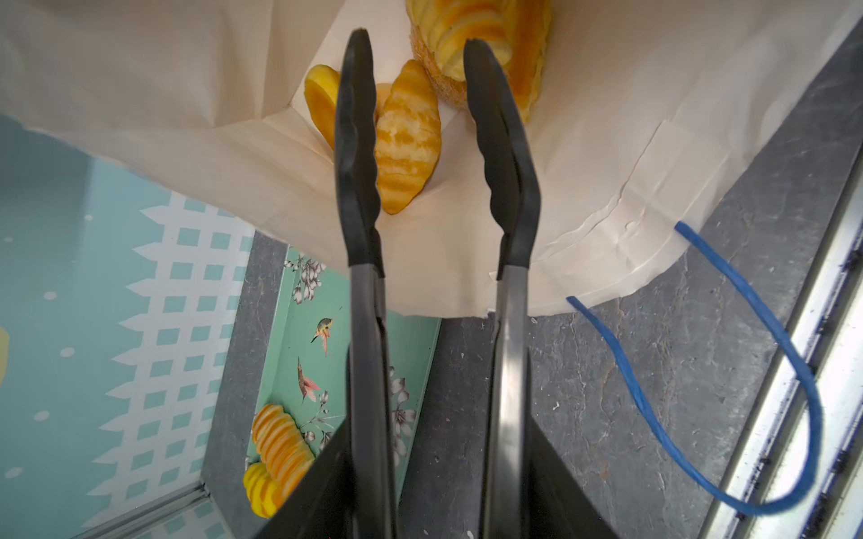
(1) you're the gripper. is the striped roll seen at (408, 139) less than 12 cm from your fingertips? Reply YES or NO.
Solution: NO
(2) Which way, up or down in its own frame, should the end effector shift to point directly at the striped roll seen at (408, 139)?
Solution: up
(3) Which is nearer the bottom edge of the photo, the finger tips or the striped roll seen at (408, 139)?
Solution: the finger tips
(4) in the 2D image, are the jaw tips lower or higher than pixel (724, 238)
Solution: lower
